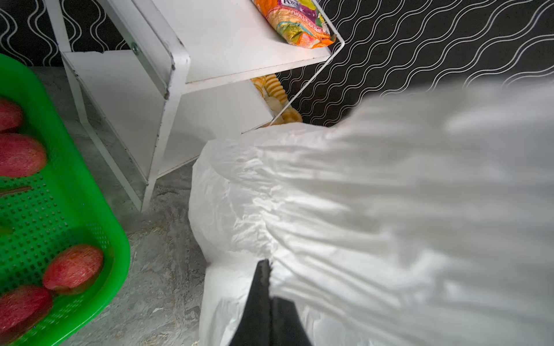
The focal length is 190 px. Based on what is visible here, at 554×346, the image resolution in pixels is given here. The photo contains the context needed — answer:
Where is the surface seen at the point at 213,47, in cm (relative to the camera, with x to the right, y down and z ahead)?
(-5.0, -9.1, 16.5)

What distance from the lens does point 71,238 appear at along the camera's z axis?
30.2 centimetres

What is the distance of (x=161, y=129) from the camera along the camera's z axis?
16.1 cm

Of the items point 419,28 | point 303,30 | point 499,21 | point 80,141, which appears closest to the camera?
point 303,30

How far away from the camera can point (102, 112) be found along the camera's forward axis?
256mm

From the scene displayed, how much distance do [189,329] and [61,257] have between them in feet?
0.732

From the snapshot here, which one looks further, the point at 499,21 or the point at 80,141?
the point at 499,21

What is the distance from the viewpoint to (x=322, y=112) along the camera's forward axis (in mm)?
713

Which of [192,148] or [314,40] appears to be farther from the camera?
[192,148]

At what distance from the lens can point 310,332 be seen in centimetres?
20.4

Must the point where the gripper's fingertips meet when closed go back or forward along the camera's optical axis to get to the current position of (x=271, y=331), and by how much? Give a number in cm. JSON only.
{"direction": "back", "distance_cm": 3.3}

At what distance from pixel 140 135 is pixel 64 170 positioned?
5.39 inches

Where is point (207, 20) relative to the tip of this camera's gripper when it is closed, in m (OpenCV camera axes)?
(-0.058, -0.170, 0.080)

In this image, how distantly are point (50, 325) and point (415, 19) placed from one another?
0.822m

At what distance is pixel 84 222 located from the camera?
311 mm

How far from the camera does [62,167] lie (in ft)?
0.959

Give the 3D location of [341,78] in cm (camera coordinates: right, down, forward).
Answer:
(22.7, -25.6, 63.3)

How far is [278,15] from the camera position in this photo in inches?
8.55

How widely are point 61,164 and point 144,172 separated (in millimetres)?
154

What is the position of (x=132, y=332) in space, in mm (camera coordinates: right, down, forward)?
(-218, 251, 304)

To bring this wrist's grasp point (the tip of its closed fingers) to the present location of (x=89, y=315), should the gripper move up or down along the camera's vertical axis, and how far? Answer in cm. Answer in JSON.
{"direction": "down", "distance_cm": 11.6}

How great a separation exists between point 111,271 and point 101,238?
0.190 feet

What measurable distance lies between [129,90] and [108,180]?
17.8 centimetres

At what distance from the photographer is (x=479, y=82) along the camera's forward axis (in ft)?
1.397

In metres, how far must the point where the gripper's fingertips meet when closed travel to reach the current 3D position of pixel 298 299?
0.117

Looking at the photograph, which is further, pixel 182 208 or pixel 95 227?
pixel 182 208

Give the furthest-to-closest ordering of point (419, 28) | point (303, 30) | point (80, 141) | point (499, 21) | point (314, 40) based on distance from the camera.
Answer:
1. point (419, 28)
2. point (499, 21)
3. point (80, 141)
4. point (314, 40)
5. point (303, 30)
